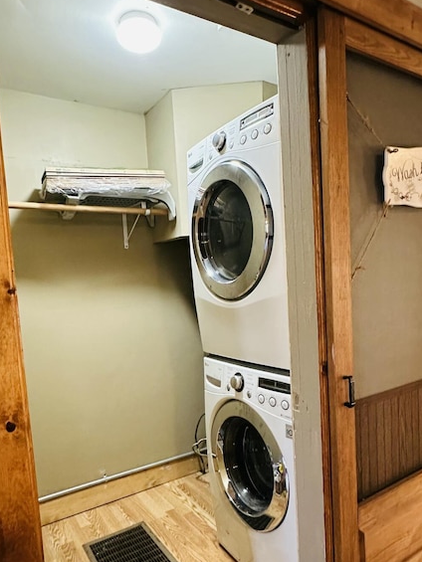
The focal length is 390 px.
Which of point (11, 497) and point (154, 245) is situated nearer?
point (11, 497)

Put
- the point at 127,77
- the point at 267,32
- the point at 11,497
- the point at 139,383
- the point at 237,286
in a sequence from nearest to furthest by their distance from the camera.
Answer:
1. the point at 11,497
2. the point at 267,32
3. the point at 237,286
4. the point at 127,77
5. the point at 139,383

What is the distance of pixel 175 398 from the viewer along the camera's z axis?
8.78 feet

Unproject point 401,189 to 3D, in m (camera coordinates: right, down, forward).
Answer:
(0.62, -0.29, 1.31)

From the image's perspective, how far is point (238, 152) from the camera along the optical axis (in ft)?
5.12

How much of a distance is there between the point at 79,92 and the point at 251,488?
227 centimetres

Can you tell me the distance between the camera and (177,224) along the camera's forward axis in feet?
7.64

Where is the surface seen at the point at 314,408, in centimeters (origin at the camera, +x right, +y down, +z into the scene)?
(31, 38, 115)

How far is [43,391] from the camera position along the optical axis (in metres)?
2.24

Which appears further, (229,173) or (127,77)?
(127,77)

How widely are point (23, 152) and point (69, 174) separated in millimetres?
387

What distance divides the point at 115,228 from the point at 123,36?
41.9 inches

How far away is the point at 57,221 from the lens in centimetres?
234

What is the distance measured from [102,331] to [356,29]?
197cm

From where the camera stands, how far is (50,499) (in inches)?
87.3

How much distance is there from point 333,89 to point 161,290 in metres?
1.77

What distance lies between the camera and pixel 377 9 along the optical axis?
3.88 feet

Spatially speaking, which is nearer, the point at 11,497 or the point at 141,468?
the point at 11,497

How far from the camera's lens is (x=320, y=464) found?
1.12 metres

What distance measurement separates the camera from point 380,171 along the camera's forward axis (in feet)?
4.28

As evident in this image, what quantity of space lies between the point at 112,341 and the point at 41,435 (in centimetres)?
67

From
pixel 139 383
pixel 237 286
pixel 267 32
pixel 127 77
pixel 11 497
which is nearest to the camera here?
pixel 11 497

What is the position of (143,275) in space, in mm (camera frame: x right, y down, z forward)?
(-438, -29, 2593)
